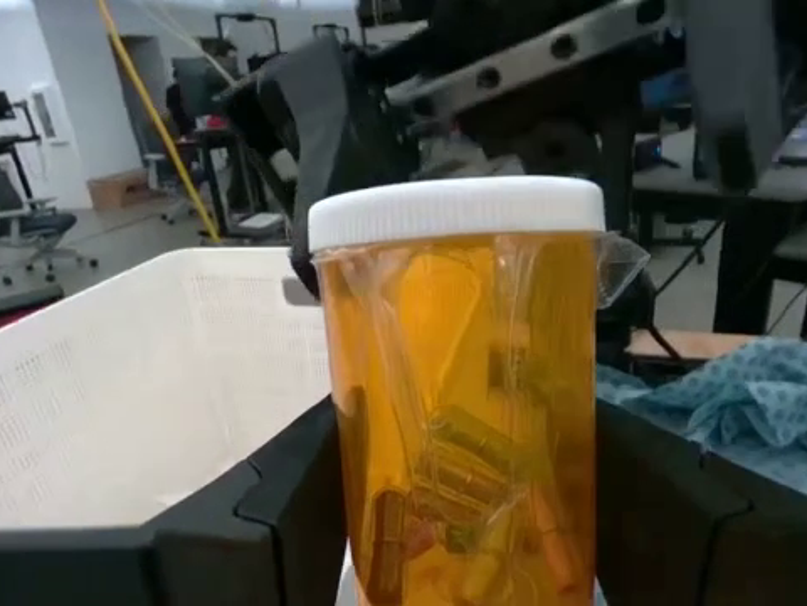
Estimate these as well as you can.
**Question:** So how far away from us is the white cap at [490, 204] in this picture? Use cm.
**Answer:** 7.5 centimetres.

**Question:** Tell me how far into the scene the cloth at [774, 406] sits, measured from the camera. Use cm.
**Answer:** 44.4 centimetres.

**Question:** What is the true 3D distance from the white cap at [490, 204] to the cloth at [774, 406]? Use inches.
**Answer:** 19.0 inches.

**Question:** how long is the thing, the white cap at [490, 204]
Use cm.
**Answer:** 4.5 centimetres.

